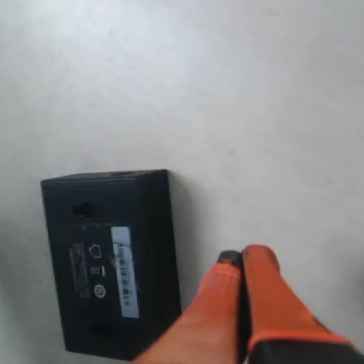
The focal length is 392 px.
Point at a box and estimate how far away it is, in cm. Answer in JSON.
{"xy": [111, 261], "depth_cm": 15.5}
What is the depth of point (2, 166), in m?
0.207
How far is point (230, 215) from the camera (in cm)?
16.0
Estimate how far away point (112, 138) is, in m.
0.175
